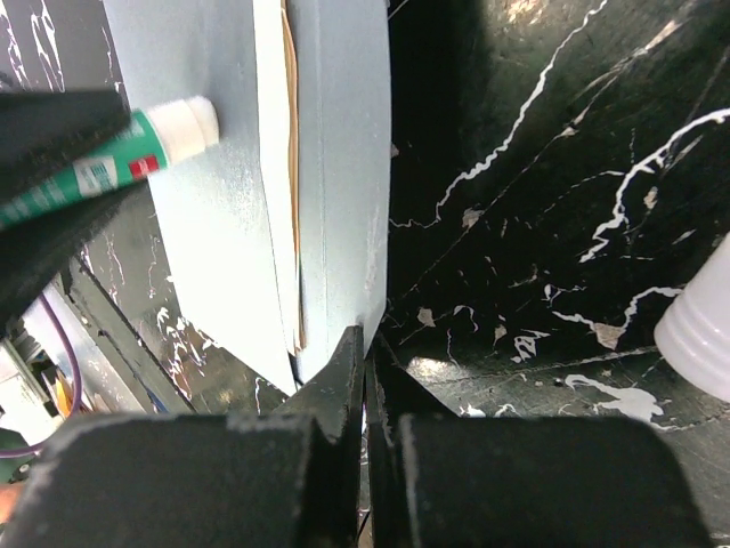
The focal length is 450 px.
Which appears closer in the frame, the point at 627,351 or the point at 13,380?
the point at 627,351

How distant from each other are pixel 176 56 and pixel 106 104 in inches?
1.34

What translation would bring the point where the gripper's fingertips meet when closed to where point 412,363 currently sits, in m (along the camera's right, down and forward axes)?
(0.016, 0.008, -0.005)

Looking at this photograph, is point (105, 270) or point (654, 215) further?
point (105, 270)

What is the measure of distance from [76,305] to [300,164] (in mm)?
388

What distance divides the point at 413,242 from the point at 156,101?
0.123m

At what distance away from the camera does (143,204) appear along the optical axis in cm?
23.0

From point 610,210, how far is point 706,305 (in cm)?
2.5

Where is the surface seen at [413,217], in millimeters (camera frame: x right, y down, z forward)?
(12, -16, 118)

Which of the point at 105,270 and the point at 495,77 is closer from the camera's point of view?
the point at 495,77

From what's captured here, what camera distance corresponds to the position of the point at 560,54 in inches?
3.14

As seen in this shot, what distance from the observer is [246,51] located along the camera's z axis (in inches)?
4.99

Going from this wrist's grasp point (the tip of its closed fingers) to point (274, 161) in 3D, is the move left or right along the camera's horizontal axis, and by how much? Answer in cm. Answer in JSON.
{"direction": "left", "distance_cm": 2.8}

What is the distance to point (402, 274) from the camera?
130 mm

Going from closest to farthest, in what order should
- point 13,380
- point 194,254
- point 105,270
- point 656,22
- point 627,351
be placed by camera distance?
point 656,22, point 627,351, point 194,254, point 105,270, point 13,380

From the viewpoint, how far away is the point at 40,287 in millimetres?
124

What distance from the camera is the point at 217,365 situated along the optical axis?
263 millimetres

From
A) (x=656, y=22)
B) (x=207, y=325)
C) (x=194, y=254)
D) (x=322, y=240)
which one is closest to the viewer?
(x=656, y=22)

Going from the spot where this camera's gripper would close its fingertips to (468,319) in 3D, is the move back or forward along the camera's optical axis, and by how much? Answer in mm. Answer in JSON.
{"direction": "back", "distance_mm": 28}

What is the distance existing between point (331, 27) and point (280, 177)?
49 mm

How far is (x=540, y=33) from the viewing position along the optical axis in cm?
8.0

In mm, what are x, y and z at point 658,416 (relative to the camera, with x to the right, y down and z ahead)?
(64, 30, 98)

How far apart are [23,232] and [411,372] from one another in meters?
0.122

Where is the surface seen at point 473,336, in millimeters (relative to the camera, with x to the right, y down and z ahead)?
(29, 16, 122)

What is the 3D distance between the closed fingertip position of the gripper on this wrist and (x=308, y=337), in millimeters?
35

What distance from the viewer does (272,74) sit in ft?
0.407

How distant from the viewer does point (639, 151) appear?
3.09 inches
